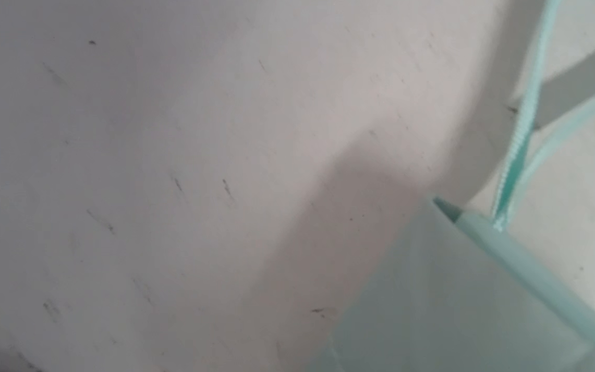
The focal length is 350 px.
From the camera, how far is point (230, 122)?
0.12 meters

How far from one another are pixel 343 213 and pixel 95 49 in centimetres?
9.8

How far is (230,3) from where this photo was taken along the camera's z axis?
115 millimetres

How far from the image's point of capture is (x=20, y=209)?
6.19 inches

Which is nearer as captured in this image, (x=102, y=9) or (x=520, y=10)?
(x=520, y=10)

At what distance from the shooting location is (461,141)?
0.283 ft

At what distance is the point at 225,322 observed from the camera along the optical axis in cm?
12.5

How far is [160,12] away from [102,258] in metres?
0.08

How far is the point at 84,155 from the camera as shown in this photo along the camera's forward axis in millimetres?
143

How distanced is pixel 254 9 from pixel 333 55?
0.03m

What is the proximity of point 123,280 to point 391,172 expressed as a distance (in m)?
0.10

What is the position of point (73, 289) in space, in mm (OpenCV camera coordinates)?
(-78, 36, 150)

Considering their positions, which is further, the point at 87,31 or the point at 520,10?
the point at 87,31

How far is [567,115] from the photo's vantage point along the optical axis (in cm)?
7.5

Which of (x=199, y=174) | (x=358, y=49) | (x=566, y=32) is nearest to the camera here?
(x=566, y=32)

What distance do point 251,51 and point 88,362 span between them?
4.77 inches

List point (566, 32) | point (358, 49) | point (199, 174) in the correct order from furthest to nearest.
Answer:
point (199, 174)
point (358, 49)
point (566, 32)

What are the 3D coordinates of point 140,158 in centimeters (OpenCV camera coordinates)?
(-5.0, -0.8, 13.4)

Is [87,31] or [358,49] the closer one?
[358,49]

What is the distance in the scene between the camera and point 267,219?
0.377ft

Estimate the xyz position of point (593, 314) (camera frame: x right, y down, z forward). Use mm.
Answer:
(76, 31, 74)

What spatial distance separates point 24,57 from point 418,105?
0.14 metres

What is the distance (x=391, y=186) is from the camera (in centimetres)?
9.6
